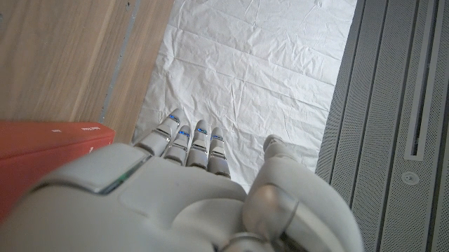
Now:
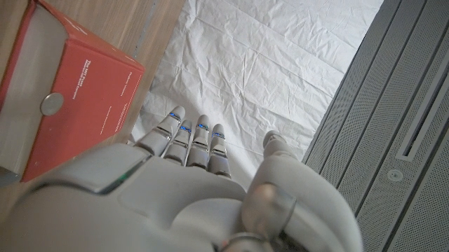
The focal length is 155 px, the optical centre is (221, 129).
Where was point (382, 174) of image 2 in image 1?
[396, 179]
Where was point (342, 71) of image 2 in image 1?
[332, 84]
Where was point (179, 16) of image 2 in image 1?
[157, 59]
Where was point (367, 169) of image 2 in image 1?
[378, 175]
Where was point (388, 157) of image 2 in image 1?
[396, 160]
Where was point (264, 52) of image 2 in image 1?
[251, 80]
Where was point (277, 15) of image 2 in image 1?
[257, 41]
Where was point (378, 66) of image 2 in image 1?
[359, 70]
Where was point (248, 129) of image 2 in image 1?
[248, 162]
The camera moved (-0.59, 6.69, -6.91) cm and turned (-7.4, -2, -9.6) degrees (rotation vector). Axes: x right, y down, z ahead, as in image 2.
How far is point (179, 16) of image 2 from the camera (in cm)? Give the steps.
Same point in image 1: (157, 59)
Lens distortion: small, but non-square pixels can throw off triangulation
Depth by eye ≈ 61.7 cm
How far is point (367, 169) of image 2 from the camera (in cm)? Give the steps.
Same point in image 1: (378, 175)
Lens distortion: small
With the camera's turn undone = (378, 175) rotated by (7.4, 2, 9.6) degrees = (374, 181)
Disparity in y = 181 - 169 = 12 px
Pixels from centre = 181 - 129 = 52 px
Depth = (focal length * move down - pixels from centre * move ahead) / disparity = (155 * 6.69 - 52 * (-6.91)) / 12 = (1036.95 - (-359.32)) / 12 = 1396.27 / 12 = 116.4 cm
